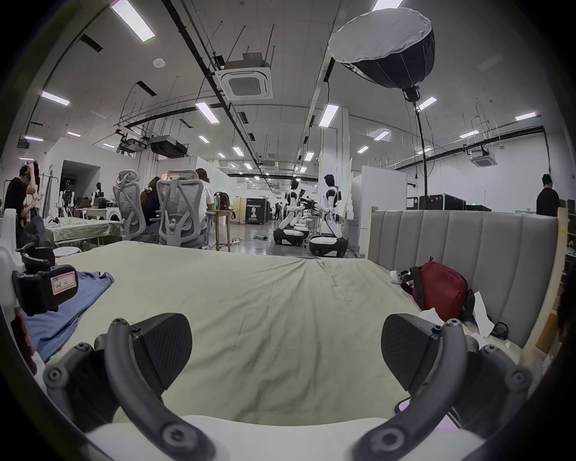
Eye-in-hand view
<question>Please give distance of point x=155, y=200 from point x=392, y=106.
A) 14.67 metres
B) 6.84 metres
C) 3.19 metres</question>
<answer>B)</answer>
<question>Point x=155, y=200 — depth?
A) 2.53 metres
B) 0.58 metres
C) 1.55 metres
D) 0.95 metres</question>
<answer>C)</answer>
<question>In this picture, how far from the camera is point x=413, y=154?
A) 8.88 metres
B) 5.88 metres</question>
<answer>B)</answer>
<question>Of point x=392, y=106 and point x=152, y=148, which has the smaller depth?
A) point x=152, y=148
B) point x=392, y=106</question>
<answer>B)</answer>
<question>how far behind point x=295, y=239, depth-wise, is point x=249, y=104?
A) 0.21 metres
B) 1.34 metres
C) 0.72 metres
D) 0.39 metres</question>
<answer>B)</answer>
<question>Range to point x=372, y=113?
A) 11.98 metres
B) 7.69 metres
C) 4.94 metres
D) 18.65 metres</question>
<answer>C)</answer>
<question>What's the as-the-crow-flies distance from point x=152, y=148 to point x=295, y=239?
A) 2.57 metres
B) 6.62 metres
C) 4.12 metres
D) 10.64 metres</question>
<answer>B)</answer>
